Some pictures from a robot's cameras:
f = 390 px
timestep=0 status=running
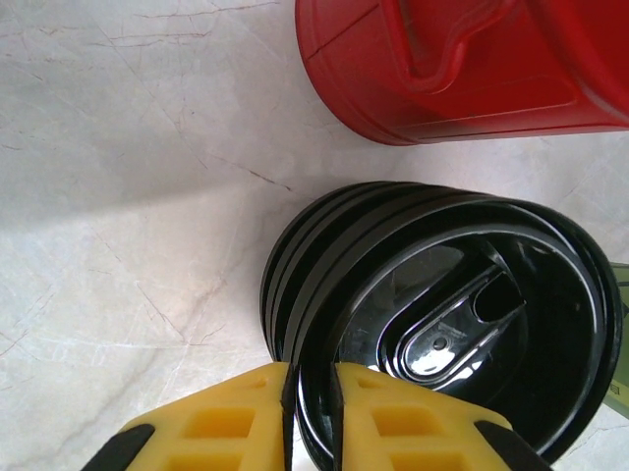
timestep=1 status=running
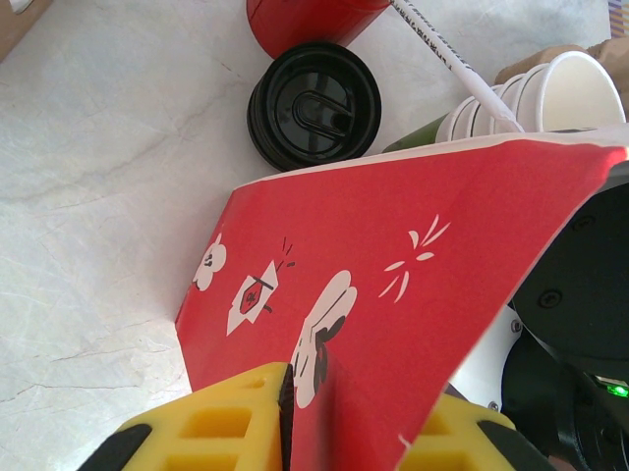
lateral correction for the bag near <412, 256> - Right.
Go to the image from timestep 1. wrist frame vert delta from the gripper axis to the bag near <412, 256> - Up by 3 cm.
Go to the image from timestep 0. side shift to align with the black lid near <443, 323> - Right by 4 cm.
